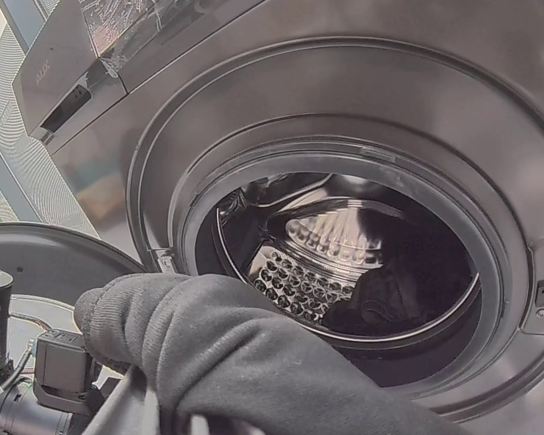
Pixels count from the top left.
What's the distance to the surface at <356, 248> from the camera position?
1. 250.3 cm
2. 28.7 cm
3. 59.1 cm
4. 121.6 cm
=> 3.
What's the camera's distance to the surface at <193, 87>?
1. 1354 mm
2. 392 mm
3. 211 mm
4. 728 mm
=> 3.
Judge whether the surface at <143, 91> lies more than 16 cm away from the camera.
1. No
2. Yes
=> 2.
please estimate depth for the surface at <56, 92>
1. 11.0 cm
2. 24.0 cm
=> 2.
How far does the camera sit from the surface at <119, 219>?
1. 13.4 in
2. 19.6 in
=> 1.
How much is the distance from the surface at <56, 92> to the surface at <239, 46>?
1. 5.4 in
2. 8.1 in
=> 2.
